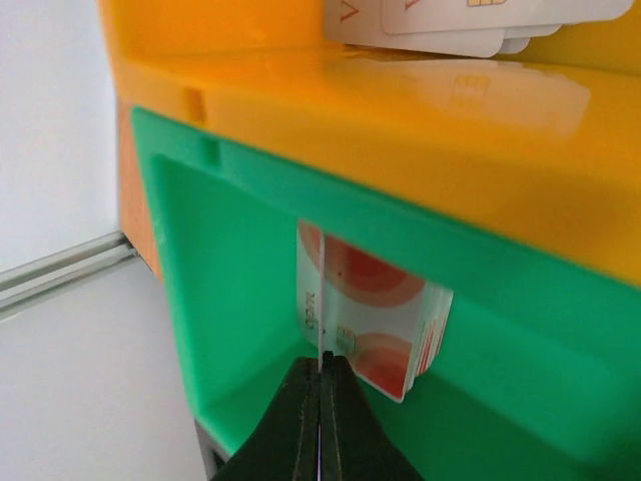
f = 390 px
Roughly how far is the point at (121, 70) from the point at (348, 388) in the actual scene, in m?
0.082
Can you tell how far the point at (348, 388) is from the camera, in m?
0.072
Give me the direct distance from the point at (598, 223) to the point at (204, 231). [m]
0.104
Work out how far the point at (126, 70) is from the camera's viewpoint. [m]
0.084
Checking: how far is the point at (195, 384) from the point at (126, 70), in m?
0.109
